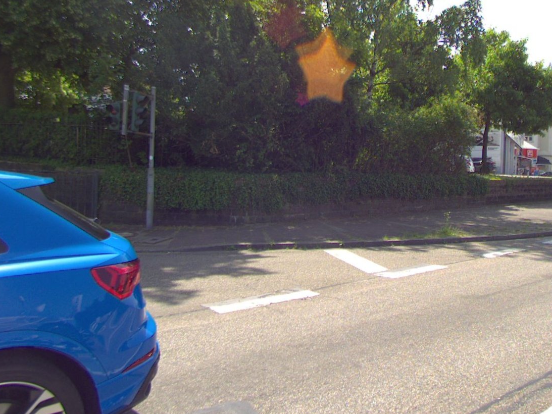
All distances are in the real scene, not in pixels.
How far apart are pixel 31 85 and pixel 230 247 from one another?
20.2 metres

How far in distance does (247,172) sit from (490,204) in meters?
12.1

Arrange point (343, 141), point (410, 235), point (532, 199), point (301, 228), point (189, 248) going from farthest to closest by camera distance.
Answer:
point (532, 199), point (343, 141), point (301, 228), point (410, 235), point (189, 248)

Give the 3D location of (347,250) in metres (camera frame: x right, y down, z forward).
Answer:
(1.47, 0.85, 10.24)

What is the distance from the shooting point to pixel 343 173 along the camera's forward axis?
616 inches

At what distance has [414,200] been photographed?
17.9 meters

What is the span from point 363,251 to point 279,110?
212 inches

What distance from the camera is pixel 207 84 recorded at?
41.9 ft

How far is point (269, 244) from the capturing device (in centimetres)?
1063

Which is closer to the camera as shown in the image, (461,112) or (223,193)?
(223,193)

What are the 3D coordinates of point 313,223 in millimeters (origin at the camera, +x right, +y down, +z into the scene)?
(1048, 436, 13781)

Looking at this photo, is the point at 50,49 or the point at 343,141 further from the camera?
the point at 343,141

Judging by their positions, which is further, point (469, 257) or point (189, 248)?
point (189, 248)

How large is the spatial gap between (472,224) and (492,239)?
2.00m

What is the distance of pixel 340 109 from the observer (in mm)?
14287

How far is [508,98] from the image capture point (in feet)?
83.6

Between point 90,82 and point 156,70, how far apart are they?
77.1 inches

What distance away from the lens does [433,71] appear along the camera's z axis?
15.7 meters

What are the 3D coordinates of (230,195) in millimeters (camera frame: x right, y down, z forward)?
(-1203, -308, 13511)

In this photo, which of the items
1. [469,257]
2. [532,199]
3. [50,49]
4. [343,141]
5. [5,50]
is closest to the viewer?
[469,257]

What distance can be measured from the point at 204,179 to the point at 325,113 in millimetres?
3833

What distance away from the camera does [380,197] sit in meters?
16.7

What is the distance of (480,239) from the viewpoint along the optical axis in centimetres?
1176
